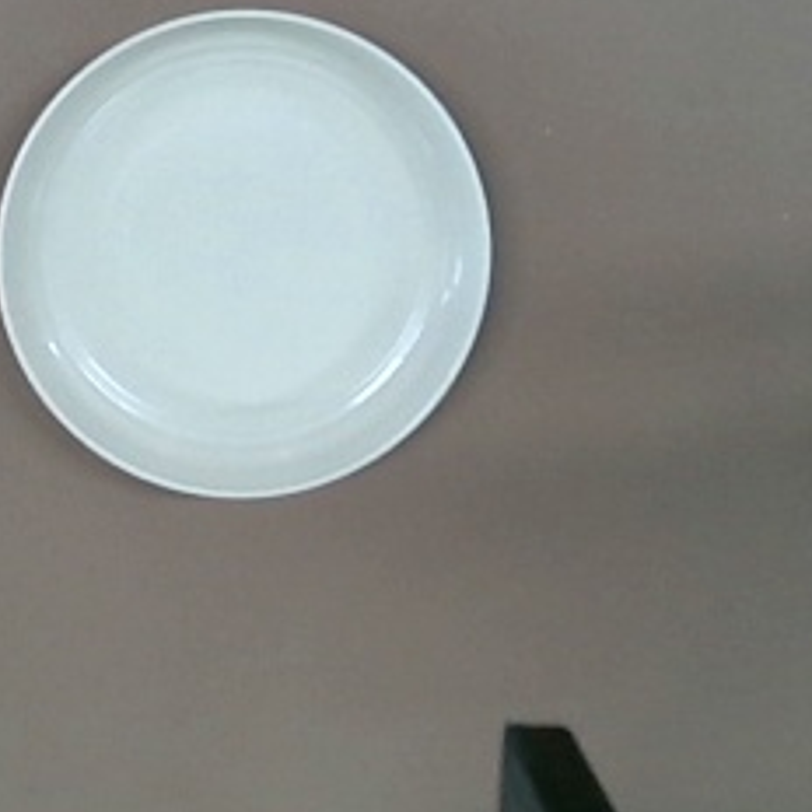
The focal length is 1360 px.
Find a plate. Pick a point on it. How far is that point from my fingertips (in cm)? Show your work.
Where the fingertips would meet: pixel (115, 754), depth ≈ 16.4 cm
Plate: pixel (246, 222), depth ≈ 55.9 cm
Forward = object depth − fingertip depth = 55.9 − 16.4 = 39.5 cm
Right of the fingertips ≈ 2.8 cm
Down from the fingertips ≈ -7.6 cm
Total distance = √(forward² + right² + down²) = √(39.5² + 2.8² + (-7.6)²) = 40.3 cm
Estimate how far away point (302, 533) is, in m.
0.586
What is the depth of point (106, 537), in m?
0.585
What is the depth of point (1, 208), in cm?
53.6
